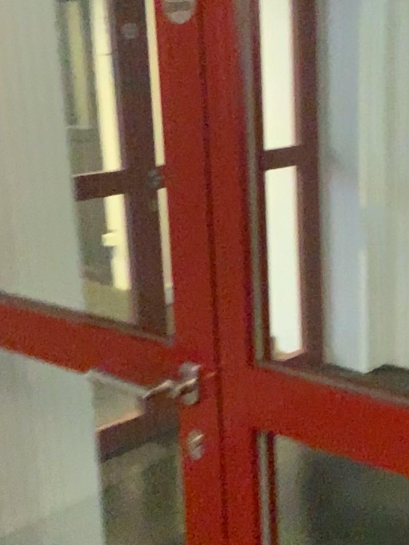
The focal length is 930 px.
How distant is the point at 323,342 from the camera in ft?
15.0

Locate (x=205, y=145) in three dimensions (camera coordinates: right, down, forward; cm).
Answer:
(0, -17, 125)

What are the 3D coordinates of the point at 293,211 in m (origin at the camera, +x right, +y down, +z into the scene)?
(0.42, -0.29, 4.39)

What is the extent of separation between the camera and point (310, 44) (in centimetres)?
418

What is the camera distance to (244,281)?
1281 millimetres

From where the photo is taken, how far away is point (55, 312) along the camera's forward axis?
1676 mm

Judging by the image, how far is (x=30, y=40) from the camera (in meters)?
2.49

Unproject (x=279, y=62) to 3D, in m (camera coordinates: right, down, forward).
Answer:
(0.34, -0.95, 4.23)

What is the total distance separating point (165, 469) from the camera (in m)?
3.28

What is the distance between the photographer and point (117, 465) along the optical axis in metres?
3.07

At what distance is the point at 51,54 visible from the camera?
2.54 metres

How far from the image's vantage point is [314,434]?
4.06ft
